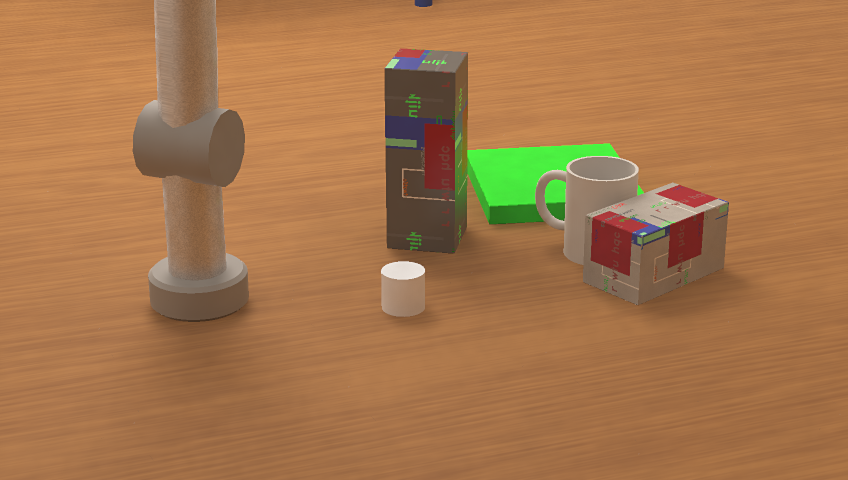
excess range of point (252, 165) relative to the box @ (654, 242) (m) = 0.36
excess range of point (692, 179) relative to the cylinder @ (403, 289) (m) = 0.33
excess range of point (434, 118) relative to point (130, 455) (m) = 0.31
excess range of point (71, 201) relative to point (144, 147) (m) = 0.32
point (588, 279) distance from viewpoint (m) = 1.54
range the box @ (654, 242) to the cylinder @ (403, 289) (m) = 0.24
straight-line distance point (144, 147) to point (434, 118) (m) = 0.29
